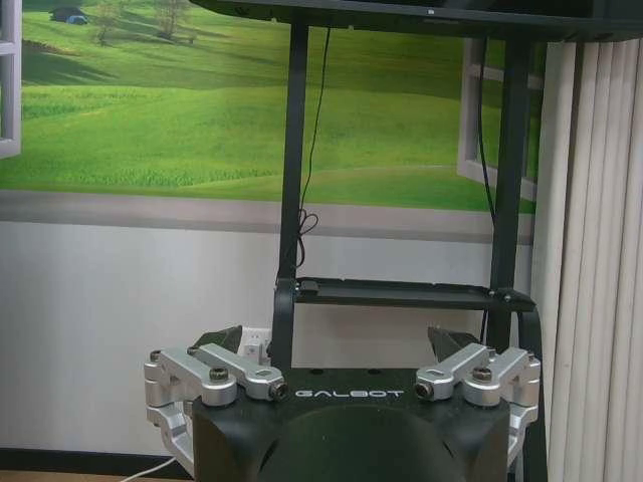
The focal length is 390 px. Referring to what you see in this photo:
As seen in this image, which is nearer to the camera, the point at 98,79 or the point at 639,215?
the point at 639,215

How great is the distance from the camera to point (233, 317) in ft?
3.493

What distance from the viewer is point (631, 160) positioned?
2.963 ft

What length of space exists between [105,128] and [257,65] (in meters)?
0.437

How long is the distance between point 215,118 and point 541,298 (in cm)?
94.2

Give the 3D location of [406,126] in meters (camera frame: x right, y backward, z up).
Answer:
(0.237, -1.038, 0.314)

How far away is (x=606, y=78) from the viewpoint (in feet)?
2.931

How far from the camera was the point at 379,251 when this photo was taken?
1058 millimetres

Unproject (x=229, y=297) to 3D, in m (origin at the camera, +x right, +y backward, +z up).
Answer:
(-0.237, -1.064, -0.144)

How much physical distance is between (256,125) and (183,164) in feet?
0.728

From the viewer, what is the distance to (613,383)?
0.920 m

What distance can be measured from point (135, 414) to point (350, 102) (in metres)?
1.034

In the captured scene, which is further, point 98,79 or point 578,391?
point 98,79

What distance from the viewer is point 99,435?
42.67 inches

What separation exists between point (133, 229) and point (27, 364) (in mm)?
479

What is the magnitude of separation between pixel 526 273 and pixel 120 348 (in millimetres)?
1123

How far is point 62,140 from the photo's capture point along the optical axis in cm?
104.2

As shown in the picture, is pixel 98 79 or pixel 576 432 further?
pixel 98 79

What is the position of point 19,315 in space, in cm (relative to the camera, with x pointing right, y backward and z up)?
(-81.5, -106.6, -19.6)

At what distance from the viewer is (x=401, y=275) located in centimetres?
106.1

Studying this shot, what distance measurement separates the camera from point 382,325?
106.7 cm
